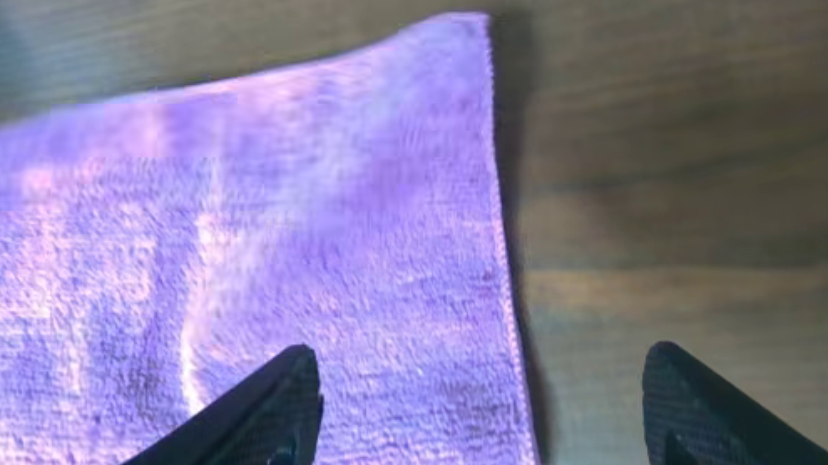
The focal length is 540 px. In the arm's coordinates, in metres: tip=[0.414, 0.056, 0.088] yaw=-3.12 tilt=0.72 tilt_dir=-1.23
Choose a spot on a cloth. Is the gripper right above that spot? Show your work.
Cloth: at (194, 226)
Spot straight below the gripper: (547, 357)
Error right in the image ≈ -0.148 m
Error up in the image ≈ 0.050 m
Image right, in the arm's axes = (cos(yaw), sin(yaw)) = (cos(-3.12), sin(-3.12)) = (-1.000, -0.022)
Image up, in the arm's axes = (-sin(yaw), cos(yaw)) = (0.022, -1.000)
Move = error right × image right + error up × image up = -0.148 × (-1.000, -0.022) + 0.050 × (0.022, -1.000) = (0.149, -0.047) m
Target = tip + move = (0.414, 0.056) + (0.149, -0.047) = (0.563, 0.009) m
Length of the move = √(0.149² + (-0.047)²) = 0.156 m
Lined up (within 0.02 m)? 0.156 ≥ 0.02, so no
